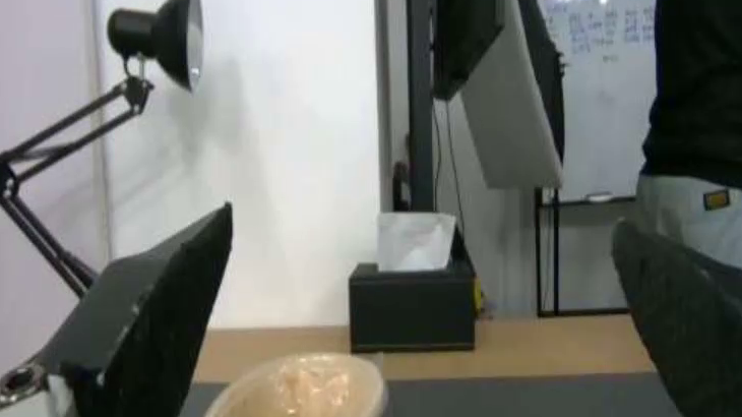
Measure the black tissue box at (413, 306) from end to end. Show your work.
Real span ≈ 19.4 cm
Opposite edges: (350, 308), (474, 305)
Span in the image = sqrt((474 - 350)^2 + (308 - 305)^2) = 124 px
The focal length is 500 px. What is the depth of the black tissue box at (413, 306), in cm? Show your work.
Distance from the camera = focal length * real span / span in the image = 500 * 19.4 / 124 = 78.2 cm
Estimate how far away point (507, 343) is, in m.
0.80
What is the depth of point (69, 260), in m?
0.78
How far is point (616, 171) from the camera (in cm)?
273.5
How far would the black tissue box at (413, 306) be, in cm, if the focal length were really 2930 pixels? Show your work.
Distance from the camera = focal length * real span / span in the image = 2930 * 19.4 / 124 = 458.4 cm
